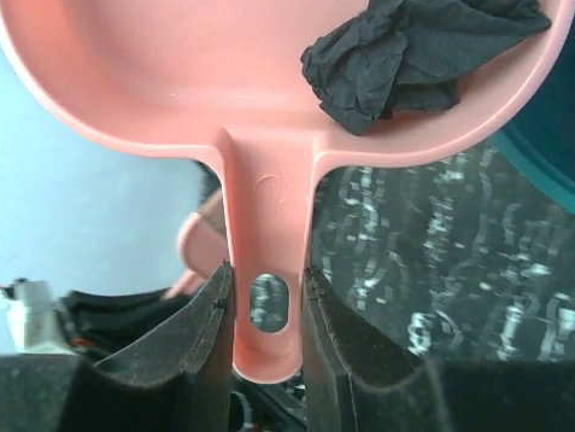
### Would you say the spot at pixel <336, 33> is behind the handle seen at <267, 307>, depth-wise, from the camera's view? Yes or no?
no

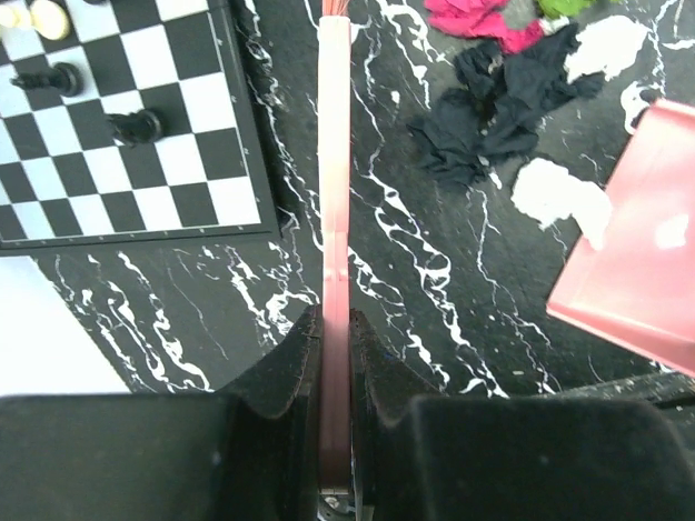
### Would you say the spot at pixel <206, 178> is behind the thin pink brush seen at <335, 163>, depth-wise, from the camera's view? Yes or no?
yes

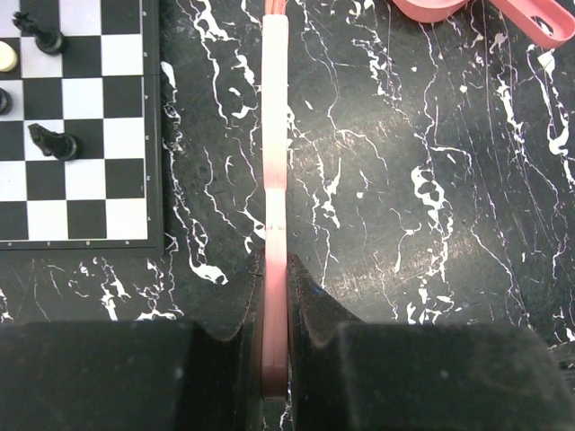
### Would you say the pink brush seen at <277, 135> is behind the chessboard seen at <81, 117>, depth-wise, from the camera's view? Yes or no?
no

